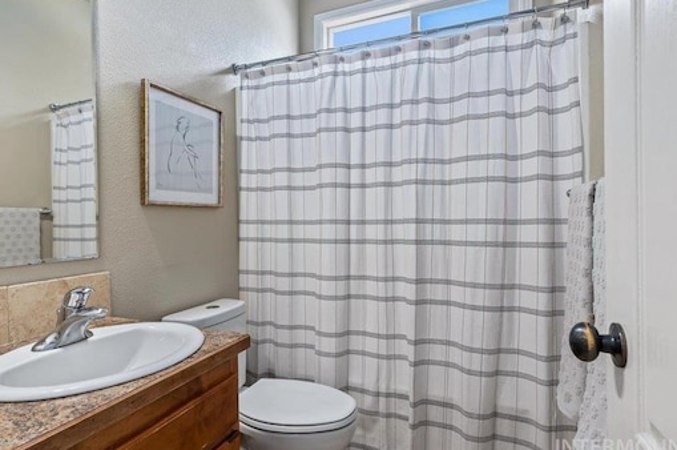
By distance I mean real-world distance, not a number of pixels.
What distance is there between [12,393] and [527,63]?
6.16 feet

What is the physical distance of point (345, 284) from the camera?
6.23 ft

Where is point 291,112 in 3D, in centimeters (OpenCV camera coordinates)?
(-23, -55, 201)

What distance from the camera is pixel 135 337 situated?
109 cm

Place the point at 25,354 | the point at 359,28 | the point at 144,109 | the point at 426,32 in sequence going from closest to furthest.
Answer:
the point at 25,354 → the point at 144,109 → the point at 426,32 → the point at 359,28

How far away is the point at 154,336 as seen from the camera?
1.10 meters

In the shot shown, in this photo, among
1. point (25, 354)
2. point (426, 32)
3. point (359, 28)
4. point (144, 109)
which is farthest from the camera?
point (359, 28)

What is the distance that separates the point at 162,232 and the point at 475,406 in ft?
4.80

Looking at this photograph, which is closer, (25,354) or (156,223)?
(25,354)

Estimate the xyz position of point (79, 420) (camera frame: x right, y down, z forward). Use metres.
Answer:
(-0.41, 0.30, 0.60)

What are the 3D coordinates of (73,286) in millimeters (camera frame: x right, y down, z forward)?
(-826, 192, 1209)

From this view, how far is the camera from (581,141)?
1578mm

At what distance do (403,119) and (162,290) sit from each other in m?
1.24

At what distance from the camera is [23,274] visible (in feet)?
3.58

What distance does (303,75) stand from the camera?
2.00 metres

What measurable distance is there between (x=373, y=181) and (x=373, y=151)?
137 millimetres

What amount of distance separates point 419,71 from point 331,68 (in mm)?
407

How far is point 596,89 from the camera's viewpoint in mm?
1441

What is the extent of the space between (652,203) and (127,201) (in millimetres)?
1483

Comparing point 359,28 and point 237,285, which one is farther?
point 359,28

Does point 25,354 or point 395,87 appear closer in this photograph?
point 25,354

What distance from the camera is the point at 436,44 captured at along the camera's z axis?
5.91 feet

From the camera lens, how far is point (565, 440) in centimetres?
160
